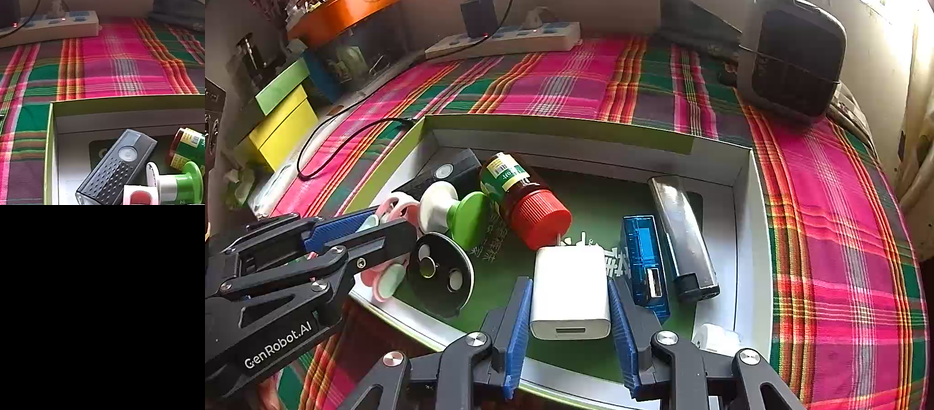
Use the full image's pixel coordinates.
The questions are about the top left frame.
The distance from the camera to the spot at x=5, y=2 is 13.2 inches.
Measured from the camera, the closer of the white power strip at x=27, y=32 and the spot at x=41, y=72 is the spot at x=41, y=72.
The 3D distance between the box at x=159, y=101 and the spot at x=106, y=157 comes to 2.7 inches.
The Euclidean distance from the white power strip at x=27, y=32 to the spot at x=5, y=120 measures 7.6 inches.
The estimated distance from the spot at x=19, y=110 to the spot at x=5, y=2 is 8.8 inches.
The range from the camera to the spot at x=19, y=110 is 8.8 inches.
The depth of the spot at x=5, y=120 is 8.4 inches.
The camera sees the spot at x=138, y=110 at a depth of 7.4 inches.
